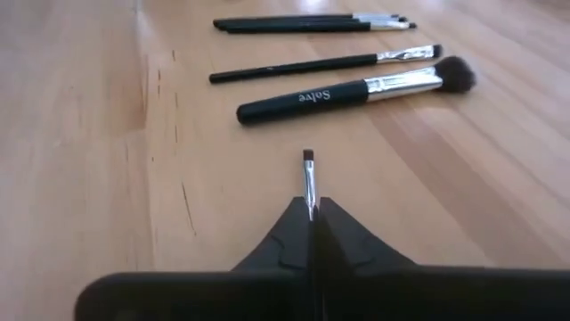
distance from camera to pixel [174, 144]?
[a] 5.2 inches [b] 3.4 inches
Answer:
a
How far away does pixel [93, 180] sit from the point where this was shot?
[a] 10.3 inches [b] 4.7 inches
Answer:
b
Seen from the camera, which is farther off, pixel [358, 259] or pixel [122, 39]?
[a] pixel [122, 39] [b] pixel [358, 259]
Answer:
a
Which of pixel [473, 57] and pixel [415, 209] is at the greater distance from the camera?
[a] pixel [473, 57] [b] pixel [415, 209]
Answer:
a
Tell me the distance from the viewpoint to pixel [518, 104].
[a] 6.1 inches [b] 13.0 inches [c] 27.6 inches [d] 2.9 inches
Answer:
a
Measure how far pixel [358, 259] and pixel [174, 144] are from each other.
[a] 8.5 inches [b] 3.9 inches
Answer:
b
